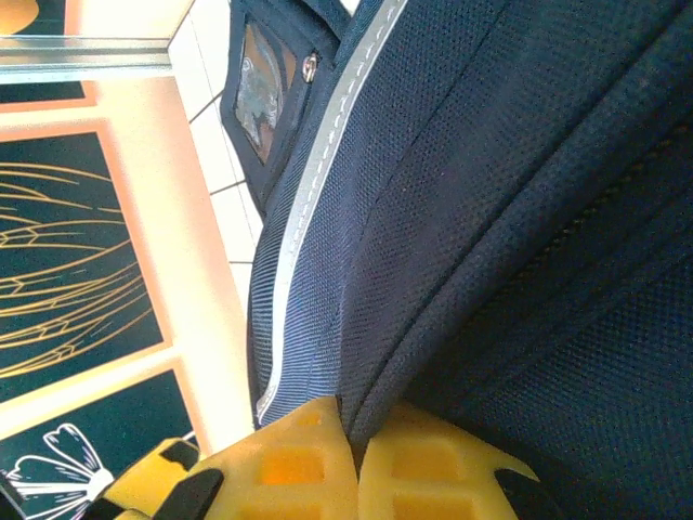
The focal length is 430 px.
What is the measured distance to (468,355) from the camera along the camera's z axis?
0.232 feet

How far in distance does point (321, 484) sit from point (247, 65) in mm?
295

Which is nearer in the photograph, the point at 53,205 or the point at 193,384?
the point at 53,205

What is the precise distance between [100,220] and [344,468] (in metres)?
0.620

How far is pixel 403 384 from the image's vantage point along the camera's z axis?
7.0 cm

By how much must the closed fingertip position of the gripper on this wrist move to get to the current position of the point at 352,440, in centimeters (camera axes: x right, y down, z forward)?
(-0.1, -0.5, -2.2)

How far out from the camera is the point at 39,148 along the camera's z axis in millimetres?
539

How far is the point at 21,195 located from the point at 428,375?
627mm

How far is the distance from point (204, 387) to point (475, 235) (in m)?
0.665

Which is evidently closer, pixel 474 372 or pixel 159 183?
pixel 474 372

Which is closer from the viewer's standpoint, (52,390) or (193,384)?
(52,390)

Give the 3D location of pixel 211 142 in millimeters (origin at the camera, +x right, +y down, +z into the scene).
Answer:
(-171, -155, 543)

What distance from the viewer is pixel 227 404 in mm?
673

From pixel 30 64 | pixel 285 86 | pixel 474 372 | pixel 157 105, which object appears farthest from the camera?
pixel 157 105

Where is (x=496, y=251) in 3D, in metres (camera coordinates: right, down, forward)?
(0.021, -0.002, 0.059)

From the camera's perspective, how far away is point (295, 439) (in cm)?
7.2

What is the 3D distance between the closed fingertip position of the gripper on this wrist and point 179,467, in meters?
0.185

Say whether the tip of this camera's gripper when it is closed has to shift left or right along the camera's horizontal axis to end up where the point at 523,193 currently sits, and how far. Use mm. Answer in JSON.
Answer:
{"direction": "right", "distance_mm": 22}

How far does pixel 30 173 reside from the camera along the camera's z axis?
21.02 inches

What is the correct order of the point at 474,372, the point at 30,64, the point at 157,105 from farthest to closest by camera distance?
the point at 157,105, the point at 30,64, the point at 474,372

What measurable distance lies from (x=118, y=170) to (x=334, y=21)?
482mm

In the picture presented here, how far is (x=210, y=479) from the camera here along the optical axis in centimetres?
6.0

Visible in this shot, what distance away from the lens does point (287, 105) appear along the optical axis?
0.258 m

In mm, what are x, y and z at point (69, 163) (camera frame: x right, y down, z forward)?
(-363, -133, 557)

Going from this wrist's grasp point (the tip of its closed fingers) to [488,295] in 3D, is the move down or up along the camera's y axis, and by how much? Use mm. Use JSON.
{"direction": "up", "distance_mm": 30}

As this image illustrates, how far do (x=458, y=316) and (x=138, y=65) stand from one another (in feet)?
2.173

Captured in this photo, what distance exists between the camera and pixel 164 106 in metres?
0.618
